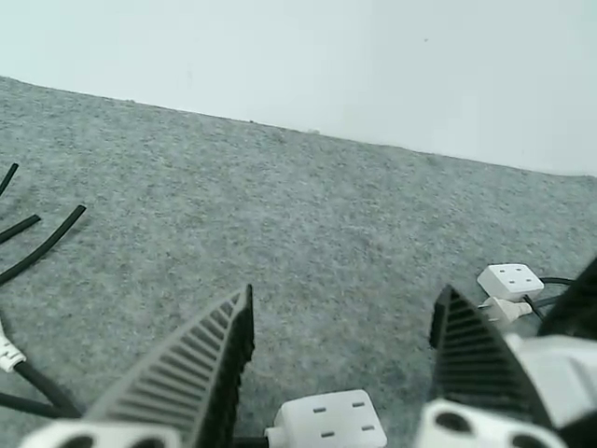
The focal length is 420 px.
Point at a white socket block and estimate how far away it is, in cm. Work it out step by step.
Position in the image: (324, 421)
Opposite edges: (275, 418), (378, 418)
Size in the image = 378 − 275 = 103 px
Physical size ≈ 5.0 cm
Depth = focal length × physical size ÷ size in the image = 420 × 5.0 ÷ 103 = 20.4 cm
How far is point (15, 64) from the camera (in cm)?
38.0
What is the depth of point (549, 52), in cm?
47.8
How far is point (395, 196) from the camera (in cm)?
42.4
